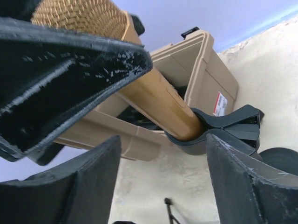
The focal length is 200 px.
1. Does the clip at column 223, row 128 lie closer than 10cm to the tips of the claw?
yes
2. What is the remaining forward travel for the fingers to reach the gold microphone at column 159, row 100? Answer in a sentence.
Projected onto the approach axis, the distance from the fingertips to the gold microphone at column 159, row 100 comes to 2.8cm.
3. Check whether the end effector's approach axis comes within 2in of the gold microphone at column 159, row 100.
yes
